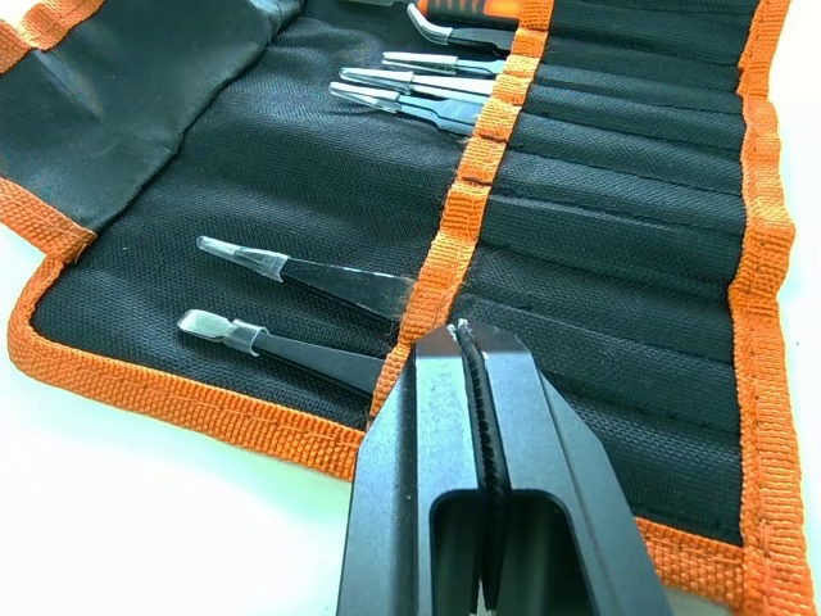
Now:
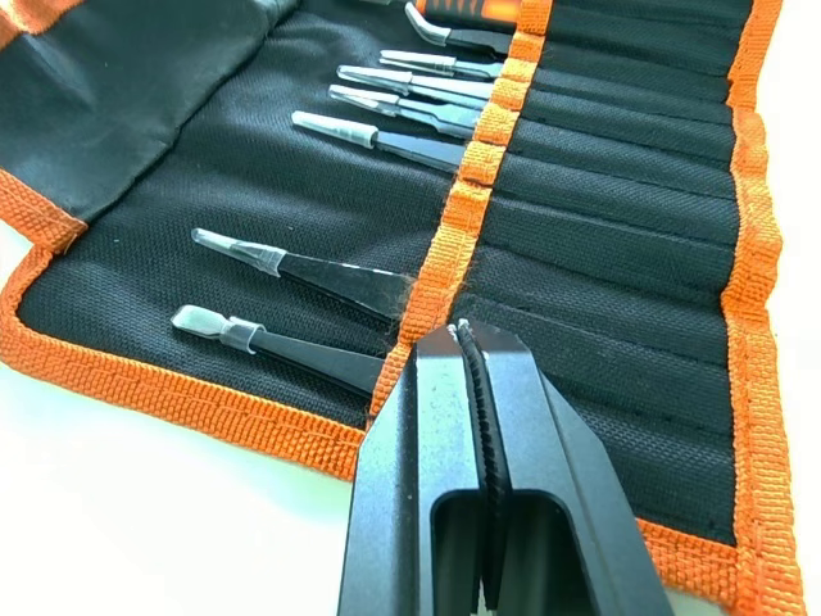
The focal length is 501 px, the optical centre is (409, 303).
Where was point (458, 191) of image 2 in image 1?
[456, 191]
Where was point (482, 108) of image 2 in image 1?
[483, 103]
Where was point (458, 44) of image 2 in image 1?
[460, 42]
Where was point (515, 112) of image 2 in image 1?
[516, 106]
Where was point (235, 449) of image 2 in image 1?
[237, 451]
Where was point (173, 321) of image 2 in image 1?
[180, 325]
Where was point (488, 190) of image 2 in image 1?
[487, 188]
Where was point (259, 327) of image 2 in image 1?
[262, 330]
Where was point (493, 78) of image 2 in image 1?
[495, 75]
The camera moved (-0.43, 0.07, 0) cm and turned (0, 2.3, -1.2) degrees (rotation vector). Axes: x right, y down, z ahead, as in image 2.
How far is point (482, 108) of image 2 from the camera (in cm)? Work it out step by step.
In image 1: (483, 103)
Lens distortion: small
With the camera's turn undone = (483, 103) rotated by (0, -2.3, 1.2) degrees = (467, 105)
Disparity in x = 467 - 482 = -15 px
Pixels from centre = 467 - 409 = 58 px
Depth = (focal length × move right - pixels from centre × move ahead) / disparity = (501 × (-0.43) - 58 × 0) / (-15) = (-215.43 - 0) / (-15) = -215.43 / (-15) = 14.4 cm
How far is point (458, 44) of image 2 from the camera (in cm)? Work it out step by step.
In image 1: (460, 42)
Lens distortion: small
With the camera's turn undone = (460, 42) rotated by (0, -2.3, 1.2) degrees = (445, 44)
Disparity in x = 445 - 458 = -13 px
Pixels from centre = 445 - 409 = 36 px
Depth = (focal length × move right - pixels from centre × move ahead) / disparity = (501 × (-0.43) - 36 × 0) / (-13) = (-215.43 - 0) / (-13) = -215.43 / (-13) = 16.6 cm
